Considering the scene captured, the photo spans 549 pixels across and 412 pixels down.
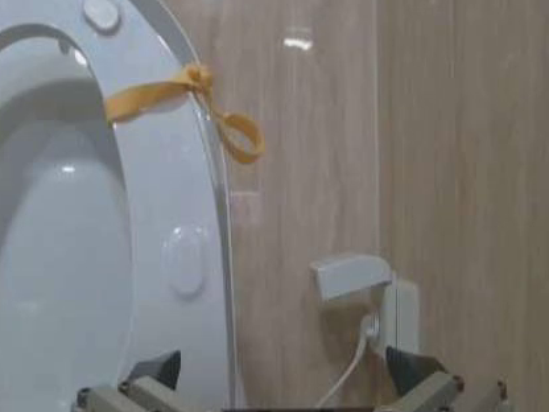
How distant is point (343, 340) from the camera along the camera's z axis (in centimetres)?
71.0

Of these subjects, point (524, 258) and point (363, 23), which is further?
point (363, 23)

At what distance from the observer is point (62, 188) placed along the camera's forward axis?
465 millimetres

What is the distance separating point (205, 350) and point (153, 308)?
0.052m

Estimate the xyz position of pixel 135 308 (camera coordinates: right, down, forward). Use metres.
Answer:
(-0.119, 0.066, 0.363)

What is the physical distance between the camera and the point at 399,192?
715 mm

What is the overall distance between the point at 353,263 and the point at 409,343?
0.360ft

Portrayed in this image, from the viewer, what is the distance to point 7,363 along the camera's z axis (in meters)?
0.428

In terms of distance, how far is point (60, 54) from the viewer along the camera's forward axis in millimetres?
479

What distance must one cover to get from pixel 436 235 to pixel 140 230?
41.5 cm

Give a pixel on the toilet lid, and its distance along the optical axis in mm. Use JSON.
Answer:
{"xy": [166, 214], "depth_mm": 381}

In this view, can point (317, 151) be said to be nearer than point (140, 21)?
No

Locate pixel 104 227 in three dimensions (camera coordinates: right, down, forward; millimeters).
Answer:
(-185, 18, 463)

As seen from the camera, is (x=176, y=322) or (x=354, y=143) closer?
(x=176, y=322)

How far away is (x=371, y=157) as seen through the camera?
2.458 ft

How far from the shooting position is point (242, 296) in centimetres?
67.6

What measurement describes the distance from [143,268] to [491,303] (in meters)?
0.377

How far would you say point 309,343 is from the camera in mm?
696
